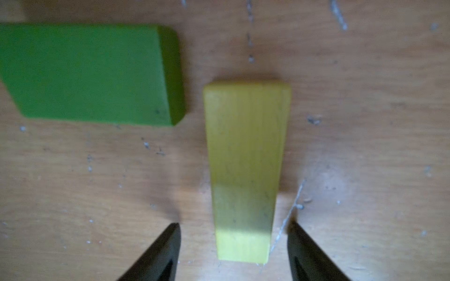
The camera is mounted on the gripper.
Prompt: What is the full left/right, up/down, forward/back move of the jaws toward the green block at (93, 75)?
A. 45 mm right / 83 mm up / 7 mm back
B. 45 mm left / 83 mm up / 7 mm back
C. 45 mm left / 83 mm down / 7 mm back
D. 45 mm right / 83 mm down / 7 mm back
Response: B.

